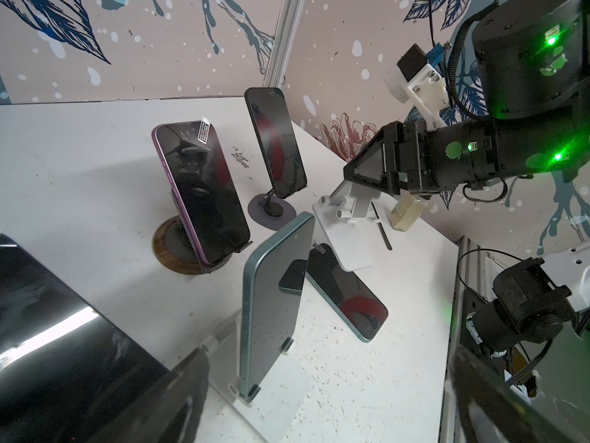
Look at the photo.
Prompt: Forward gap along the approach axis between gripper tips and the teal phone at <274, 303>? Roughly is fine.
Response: 7 centimetres.

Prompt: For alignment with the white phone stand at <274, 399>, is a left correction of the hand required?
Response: Yep.

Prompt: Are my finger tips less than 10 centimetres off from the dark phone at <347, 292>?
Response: Nope.

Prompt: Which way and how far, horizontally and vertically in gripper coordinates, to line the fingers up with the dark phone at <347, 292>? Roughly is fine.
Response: Right 3 centimetres, down 17 centimetres.

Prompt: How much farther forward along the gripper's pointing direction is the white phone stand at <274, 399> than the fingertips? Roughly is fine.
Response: 8 centimetres.

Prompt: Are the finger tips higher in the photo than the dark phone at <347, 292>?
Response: Nope.

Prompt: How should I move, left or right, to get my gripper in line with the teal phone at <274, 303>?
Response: Left.

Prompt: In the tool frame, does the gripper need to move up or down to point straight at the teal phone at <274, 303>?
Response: Down.

